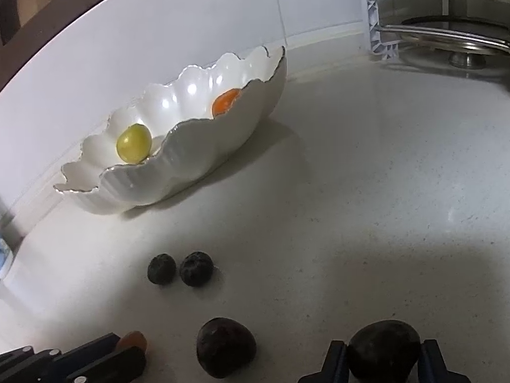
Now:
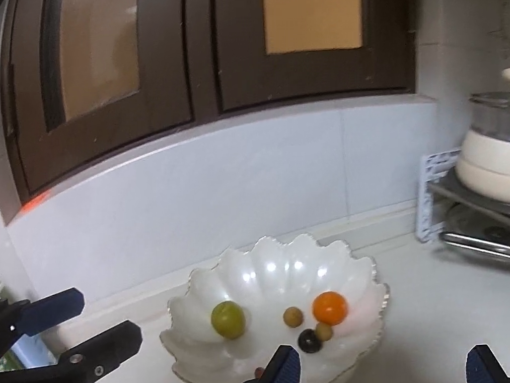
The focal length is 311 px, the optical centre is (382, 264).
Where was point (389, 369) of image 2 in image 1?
[283, 155]
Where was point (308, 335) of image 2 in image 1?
hidden
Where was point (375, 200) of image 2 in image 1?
[316, 20]
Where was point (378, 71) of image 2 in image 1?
out of view
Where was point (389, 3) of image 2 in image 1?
out of view
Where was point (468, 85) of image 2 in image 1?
out of view
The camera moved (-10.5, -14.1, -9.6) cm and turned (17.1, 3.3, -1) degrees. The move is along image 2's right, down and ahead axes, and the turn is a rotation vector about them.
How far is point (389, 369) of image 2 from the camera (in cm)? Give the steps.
In image 1: (283, 155)
Lens distortion: too large to triangulate
Depth by eye ≈ 35.0 cm
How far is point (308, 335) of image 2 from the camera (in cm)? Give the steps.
In image 1: hidden, so can't triangulate
Depth by eye ≈ 34.9 cm
